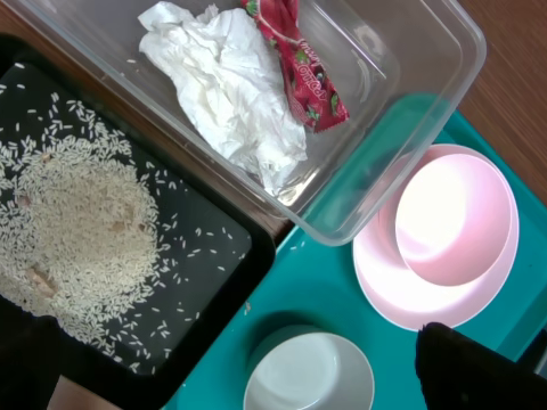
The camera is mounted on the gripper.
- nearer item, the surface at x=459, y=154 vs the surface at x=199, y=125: The surface at x=199, y=125
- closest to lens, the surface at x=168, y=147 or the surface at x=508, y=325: The surface at x=168, y=147
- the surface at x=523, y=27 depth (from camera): 41 cm
